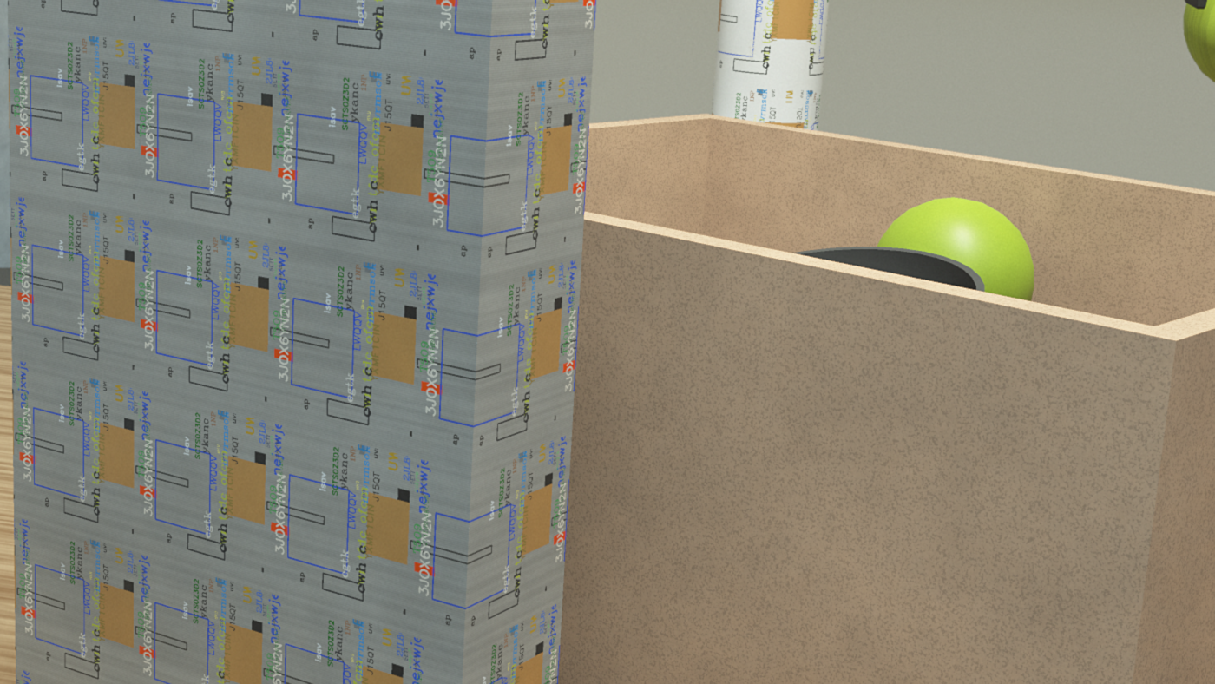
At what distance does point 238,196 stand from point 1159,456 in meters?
0.29

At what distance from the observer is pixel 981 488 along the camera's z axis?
0.60 m

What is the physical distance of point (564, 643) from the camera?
0.73 metres

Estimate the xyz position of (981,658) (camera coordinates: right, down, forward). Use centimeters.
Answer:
(11.6, 9.8, 61.1)

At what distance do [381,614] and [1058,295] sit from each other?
404 millimetres

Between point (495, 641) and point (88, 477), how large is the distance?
0.16 metres

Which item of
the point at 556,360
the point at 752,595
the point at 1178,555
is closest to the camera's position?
the point at 1178,555

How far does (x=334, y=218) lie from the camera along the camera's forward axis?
1.984 ft

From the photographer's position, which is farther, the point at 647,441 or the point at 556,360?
the point at 647,441

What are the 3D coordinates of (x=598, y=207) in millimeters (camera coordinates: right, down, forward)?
(-4, -65, 957)

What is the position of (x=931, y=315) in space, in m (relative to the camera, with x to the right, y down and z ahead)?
(0.100, -0.008, 0.606)

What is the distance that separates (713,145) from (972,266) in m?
0.21

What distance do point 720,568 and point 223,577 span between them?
0.17 m

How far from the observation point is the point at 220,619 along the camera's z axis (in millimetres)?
659

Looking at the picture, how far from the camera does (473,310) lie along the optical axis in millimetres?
583

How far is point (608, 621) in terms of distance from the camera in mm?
712

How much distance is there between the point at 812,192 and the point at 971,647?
401mm

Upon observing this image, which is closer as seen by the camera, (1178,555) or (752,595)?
(1178,555)

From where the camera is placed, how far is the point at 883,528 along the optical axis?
2.062ft

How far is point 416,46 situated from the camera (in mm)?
578

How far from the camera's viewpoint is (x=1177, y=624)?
1.958ft

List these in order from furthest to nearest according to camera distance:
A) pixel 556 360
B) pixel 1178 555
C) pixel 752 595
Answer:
pixel 752 595
pixel 556 360
pixel 1178 555

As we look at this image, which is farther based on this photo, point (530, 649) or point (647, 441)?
point (647, 441)
